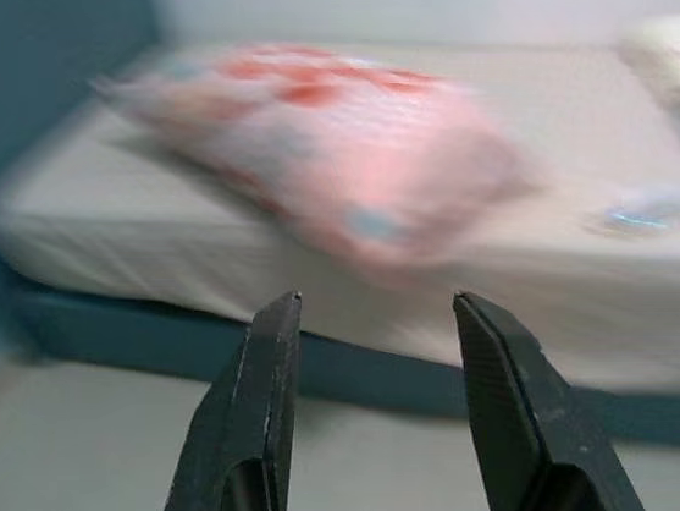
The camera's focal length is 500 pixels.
**Question:** What's the 3D distance the pillow at pixel (331, 146) to the spot at (275, 466)? Report lengths in centimeters.
**Answer:** Around 54.8 cm.

**Question:** How far into the scene is the pillow at pixel (331, 146), counting from the camera? Report lengths in centimeters.
**Answer:** Around 59.4 cm.

**Question:** I need to know if the spot at (226, 194) is closer than 130 cm to the camera.
**Answer:** Yes.

**Question:** Compare the depth of the spot at (11, 265) and the spot at (280, 313). Which is farther?
**Answer:** The spot at (11, 265).

**Question:** From the camera, how far is the spot at (598, 237)? Report lengths in centimeters.
**Answer:** Around 66.2 cm.

**Question:** What depth does the camera see the spot at (211, 291) at? Report lengths in centimeters.
**Answer:** Around 81.8 cm.

